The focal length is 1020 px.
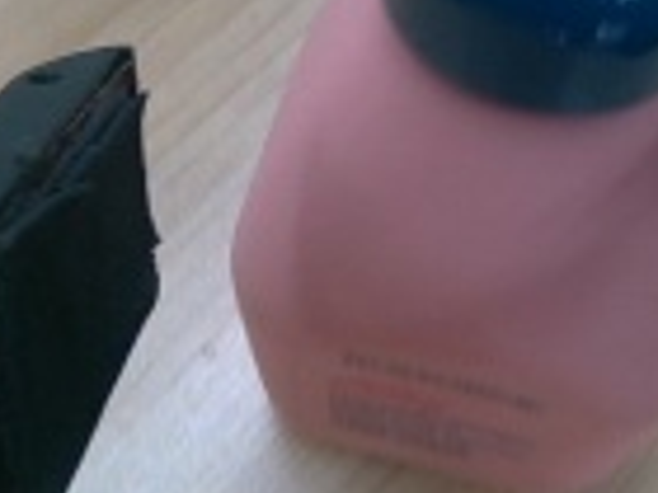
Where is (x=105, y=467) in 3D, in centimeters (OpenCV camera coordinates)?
(-4.2, 4.1, 20.4)

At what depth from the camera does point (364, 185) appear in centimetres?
12.1

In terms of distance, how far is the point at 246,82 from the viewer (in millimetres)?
241

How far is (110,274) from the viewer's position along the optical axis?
0.098 m

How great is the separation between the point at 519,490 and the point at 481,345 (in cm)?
6.8

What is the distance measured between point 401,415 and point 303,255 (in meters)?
0.043

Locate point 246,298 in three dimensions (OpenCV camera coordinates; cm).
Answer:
(-1.2, 0.7, 15.2)

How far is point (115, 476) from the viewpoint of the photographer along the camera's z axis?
20.3 centimetres

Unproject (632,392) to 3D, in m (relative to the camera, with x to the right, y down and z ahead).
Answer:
(0.040, 0.019, 0.136)

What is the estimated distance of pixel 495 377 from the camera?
0.138 meters

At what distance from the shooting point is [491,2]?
0.094 m

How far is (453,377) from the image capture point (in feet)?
0.466

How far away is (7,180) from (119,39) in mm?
172

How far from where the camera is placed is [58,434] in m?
0.089

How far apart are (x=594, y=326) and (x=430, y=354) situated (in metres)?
0.022

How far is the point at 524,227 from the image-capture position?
0.382 feet

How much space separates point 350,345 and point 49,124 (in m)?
0.064

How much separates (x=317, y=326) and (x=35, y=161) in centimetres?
6.5
